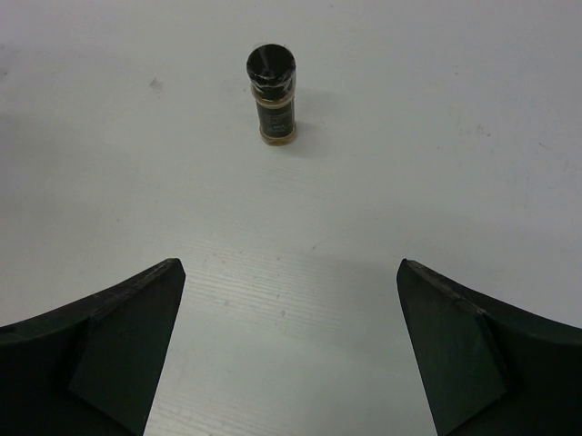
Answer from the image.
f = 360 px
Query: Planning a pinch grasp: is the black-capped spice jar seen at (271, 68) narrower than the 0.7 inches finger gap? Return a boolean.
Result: false
